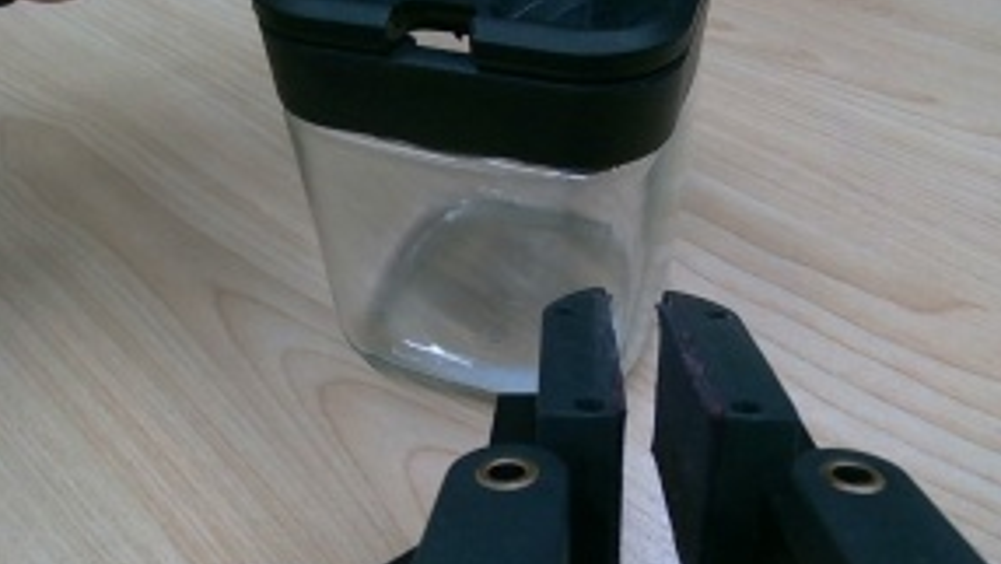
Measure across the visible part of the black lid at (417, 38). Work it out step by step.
True span ≈ 6.9 cm
Edges: (264, 38), (698, 38)
Span in pixels = 698 - 264 = 434 px
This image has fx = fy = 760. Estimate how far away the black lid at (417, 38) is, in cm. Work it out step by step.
Depth = focal length × true span / span in pixels = 760 × 6.9 / 434 = 12.1 cm
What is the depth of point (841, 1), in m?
0.325
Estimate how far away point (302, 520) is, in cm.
15.3
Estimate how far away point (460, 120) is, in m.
0.121
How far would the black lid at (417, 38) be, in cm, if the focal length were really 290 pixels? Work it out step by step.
Depth = focal length × true span / span in pixels = 290 × 6.9 / 434 = 4.6 cm
